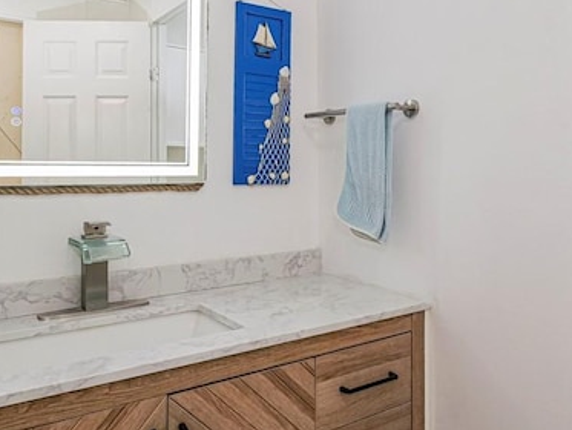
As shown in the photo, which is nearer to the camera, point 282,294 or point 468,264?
point 468,264

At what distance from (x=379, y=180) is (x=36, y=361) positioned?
3.05ft

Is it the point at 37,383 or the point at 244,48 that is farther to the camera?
the point at 244,48

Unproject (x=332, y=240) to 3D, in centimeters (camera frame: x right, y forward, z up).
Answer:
(16, 182, -8)

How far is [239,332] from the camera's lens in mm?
1205

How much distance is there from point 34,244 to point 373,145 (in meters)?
0.91

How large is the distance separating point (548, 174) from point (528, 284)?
0.85ft

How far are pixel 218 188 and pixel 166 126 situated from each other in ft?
0.80

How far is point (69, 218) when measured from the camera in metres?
1.48

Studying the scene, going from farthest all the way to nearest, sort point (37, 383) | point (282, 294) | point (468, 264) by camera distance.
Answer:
point (282, 294) → point (468, 264) → point (37, 383)

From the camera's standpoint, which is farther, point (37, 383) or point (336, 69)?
point (336, 69)

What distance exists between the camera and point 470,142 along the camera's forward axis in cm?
130

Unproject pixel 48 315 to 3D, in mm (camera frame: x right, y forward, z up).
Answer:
(-578, 1414, -241)

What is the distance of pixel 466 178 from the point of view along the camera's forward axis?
1.31 m

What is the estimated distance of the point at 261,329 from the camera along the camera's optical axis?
4.00ft

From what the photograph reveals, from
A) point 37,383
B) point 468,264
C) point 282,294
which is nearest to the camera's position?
point 37,383

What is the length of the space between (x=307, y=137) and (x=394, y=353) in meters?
0.80

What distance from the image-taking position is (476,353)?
4.37 ft

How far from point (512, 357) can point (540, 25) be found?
765 mm

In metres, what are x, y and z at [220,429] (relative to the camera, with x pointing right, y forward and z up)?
(-0.13, 1.14, -0.42)

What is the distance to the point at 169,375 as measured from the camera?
3.54 ft

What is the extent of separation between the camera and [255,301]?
4.91 feet

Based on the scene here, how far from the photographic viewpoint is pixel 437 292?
1425 mm
